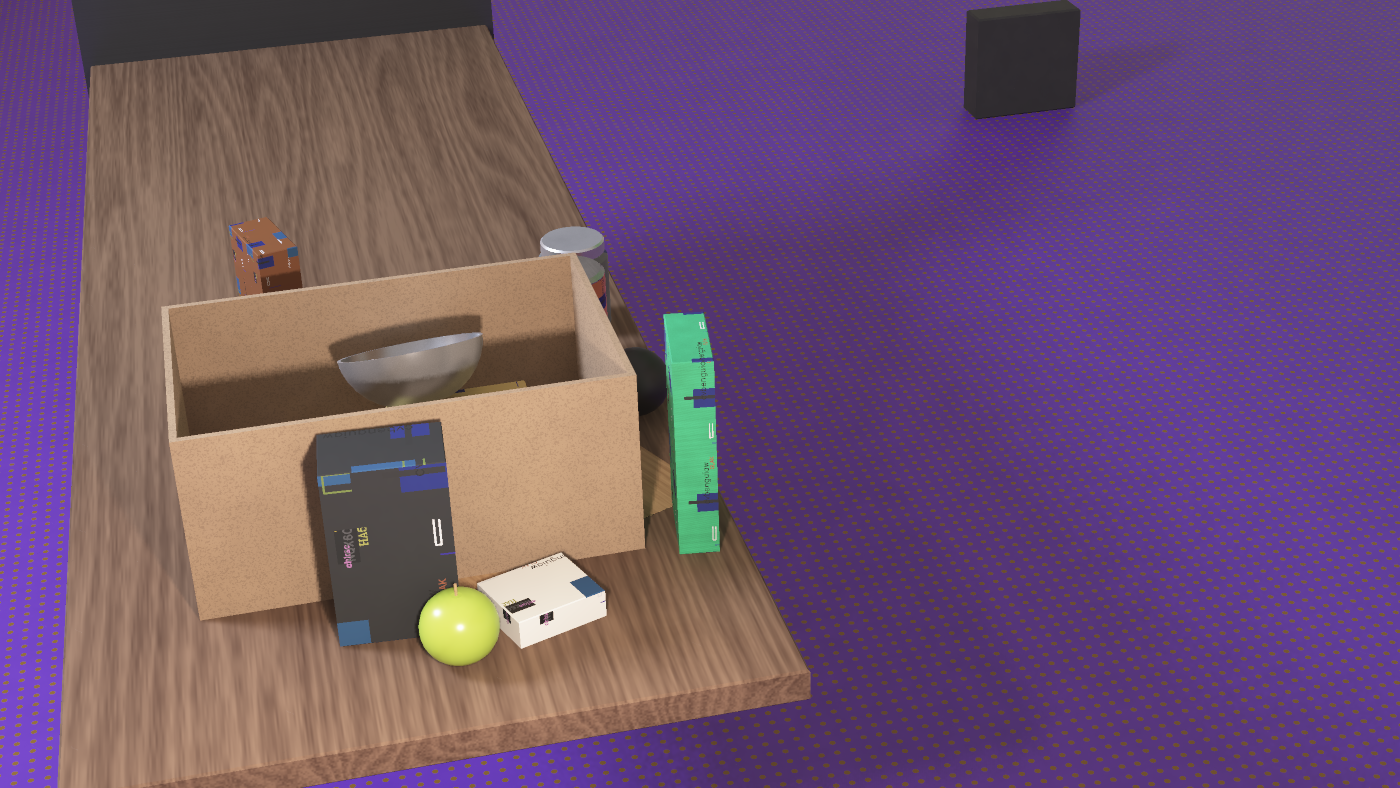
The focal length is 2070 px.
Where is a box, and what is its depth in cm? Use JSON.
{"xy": [544, 599], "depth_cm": 168.6}
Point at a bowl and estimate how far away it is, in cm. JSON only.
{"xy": [414, 369], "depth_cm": 179.0}
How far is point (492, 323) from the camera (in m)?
1.946
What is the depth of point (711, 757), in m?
2.689
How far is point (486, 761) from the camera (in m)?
2.696
